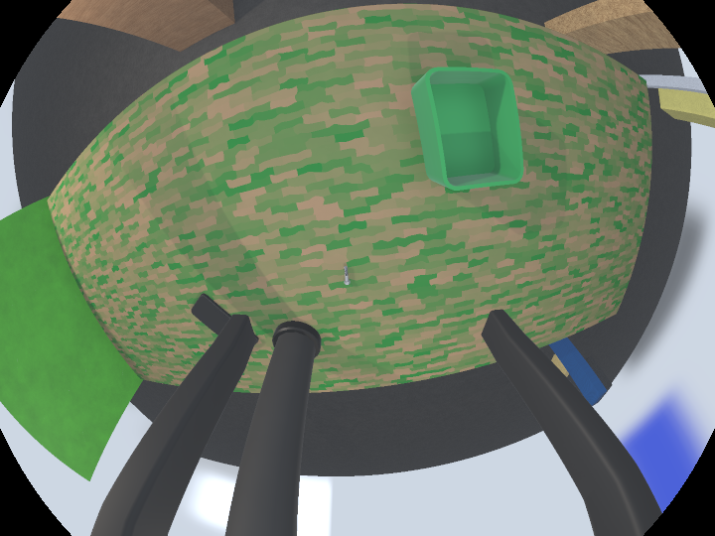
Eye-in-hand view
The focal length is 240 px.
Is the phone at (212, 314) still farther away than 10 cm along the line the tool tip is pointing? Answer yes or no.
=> yes
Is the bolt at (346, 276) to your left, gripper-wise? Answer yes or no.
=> yes
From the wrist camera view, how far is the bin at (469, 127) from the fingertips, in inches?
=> approx. 12.1 in
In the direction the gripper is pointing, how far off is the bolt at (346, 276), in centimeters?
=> approx. 24.1 cm
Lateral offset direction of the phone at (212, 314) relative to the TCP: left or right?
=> left
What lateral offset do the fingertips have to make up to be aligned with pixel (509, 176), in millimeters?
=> right: 190 mm
